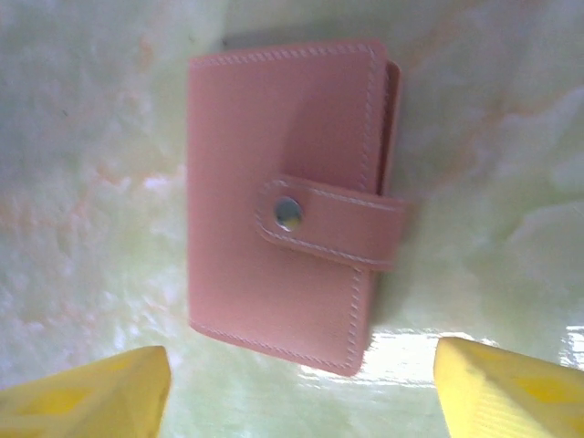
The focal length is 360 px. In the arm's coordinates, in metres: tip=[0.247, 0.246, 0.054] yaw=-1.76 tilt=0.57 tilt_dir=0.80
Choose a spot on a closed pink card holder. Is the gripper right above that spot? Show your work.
Closed pink card holder: pixel (283, 201)
Where the gripper would land: (335, 323)
Error right in the image ≈ -0.015 m
Error up in the image ≈ 0.039 m
Image right, in the arm's axes = (cos(yaw), sin(yaw)) = (cos(-1.76), sin(-1.76)) = (-0.188, -0.982)
Image up, in the arm's axes = (-sin(yaw), cos(yaw)) = (0.982, -0.188)
Move = error right × image right + error up × image up = -0.015 × (-0.188, -0.982) + 0.039 × (0.982, -0.188) = (0.041, 0.007) m
New position = tip + move = (0.247, 0.246) + (0.041, 0.007) = (0.288, 0.253) m
Distance to move = √(0.041² + 0.007²) = 0.042 m
Lined up (within 0.02 m)? 0.042 ≥ 0.02, so no
